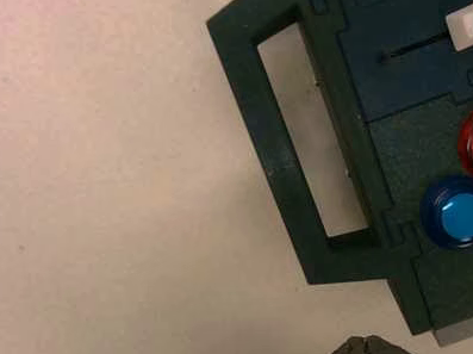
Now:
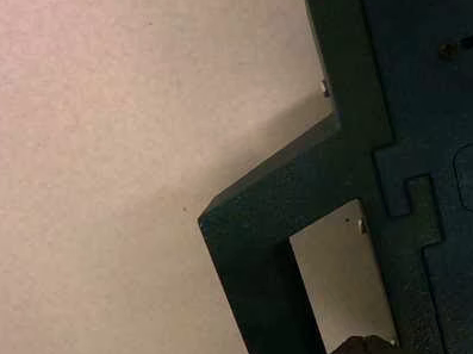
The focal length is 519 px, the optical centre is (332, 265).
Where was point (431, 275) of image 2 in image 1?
[345, 50]
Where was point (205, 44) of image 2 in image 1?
out of view
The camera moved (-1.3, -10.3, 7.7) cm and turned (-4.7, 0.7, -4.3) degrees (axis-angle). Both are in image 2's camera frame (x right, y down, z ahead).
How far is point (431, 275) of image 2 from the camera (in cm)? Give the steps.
Match in image 1: (345, 50)
Lens distortion: small
Corrected for the turn = (345, 50) rotated by (4.7, -0.7, 4.3) degrees = (357, 0)
Parallax in y = 0 - 275 = -275 px
Pixels from centre = 0 - 265 = -265 px
Depth = (focal length * move down - pixels from centre * move ahead) / parallax = (519 * (-10.3) - (-265) * 7.7) / (-275) = (-5345.7 - (-2040.5)) / (-275) = -3305.2 / (-275) = 12.0 cm
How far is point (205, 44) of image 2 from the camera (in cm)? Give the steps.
Match in image 1: out of view, so can't triangulate
Depth by eye ≈ 18.0 cm
